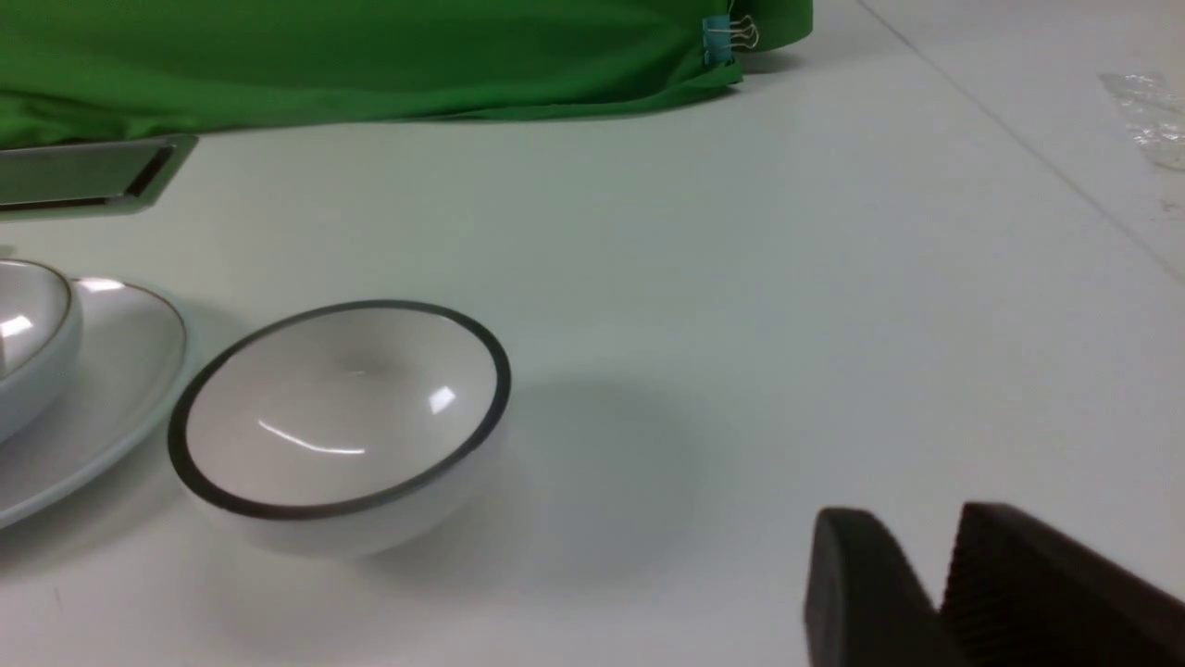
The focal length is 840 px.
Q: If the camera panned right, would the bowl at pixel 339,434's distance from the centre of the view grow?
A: Yes
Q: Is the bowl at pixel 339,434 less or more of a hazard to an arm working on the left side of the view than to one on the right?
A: More
